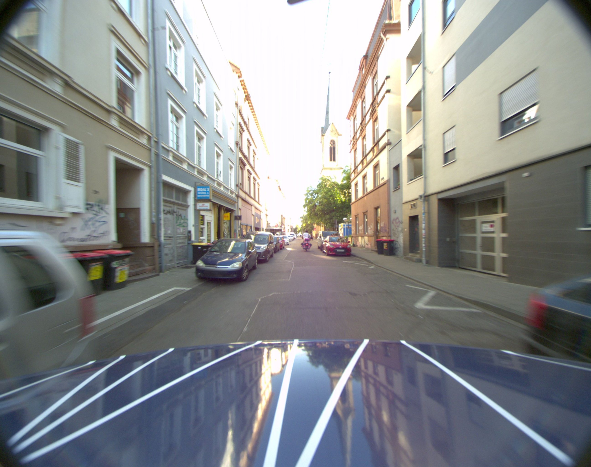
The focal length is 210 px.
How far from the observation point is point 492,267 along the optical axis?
366 inches

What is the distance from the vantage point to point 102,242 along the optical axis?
5.91 m

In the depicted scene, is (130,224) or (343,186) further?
(343,186)

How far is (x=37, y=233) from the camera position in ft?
14.6

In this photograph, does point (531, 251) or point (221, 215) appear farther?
point (221, 215)

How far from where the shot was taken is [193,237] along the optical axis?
1082 centimetres

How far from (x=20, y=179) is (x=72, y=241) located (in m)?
2.93

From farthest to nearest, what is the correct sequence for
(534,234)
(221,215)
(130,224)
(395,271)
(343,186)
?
(343,186) > (221,215) > (395,271) > (130,224) > (534,234)

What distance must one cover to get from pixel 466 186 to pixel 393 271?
14.0 ft

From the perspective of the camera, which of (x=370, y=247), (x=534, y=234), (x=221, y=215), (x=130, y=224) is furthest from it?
(x=370, y=247)

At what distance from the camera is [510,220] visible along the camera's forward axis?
6.10 m

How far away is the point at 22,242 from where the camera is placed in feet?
13.8

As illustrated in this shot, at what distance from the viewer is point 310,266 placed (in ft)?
34.6

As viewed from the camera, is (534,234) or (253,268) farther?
(253,268)

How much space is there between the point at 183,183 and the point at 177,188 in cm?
63

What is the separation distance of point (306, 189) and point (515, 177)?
32.5m

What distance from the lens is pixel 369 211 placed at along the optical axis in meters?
18.3

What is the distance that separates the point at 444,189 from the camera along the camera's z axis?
29.2 ft

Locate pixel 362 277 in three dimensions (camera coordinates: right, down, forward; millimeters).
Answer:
(2564, 1621, 8083)

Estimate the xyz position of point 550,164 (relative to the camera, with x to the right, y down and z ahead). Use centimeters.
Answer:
(623, -175, 508)

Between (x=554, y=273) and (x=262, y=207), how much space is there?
94.1 ft

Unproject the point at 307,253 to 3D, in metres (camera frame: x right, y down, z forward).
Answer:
(0.94, 1.49, 17.77)

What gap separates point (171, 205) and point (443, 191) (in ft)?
39.1
